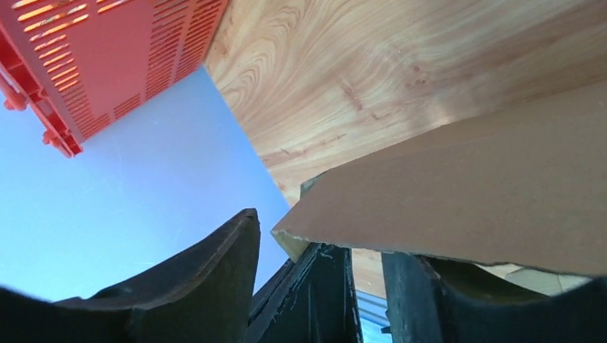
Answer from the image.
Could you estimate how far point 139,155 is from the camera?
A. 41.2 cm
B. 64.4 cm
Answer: B
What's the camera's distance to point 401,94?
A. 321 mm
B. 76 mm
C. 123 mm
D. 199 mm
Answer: A
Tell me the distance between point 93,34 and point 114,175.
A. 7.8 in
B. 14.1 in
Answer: B
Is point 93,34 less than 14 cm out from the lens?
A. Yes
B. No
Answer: B
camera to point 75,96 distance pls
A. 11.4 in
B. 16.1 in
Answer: B
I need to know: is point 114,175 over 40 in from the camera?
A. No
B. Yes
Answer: A
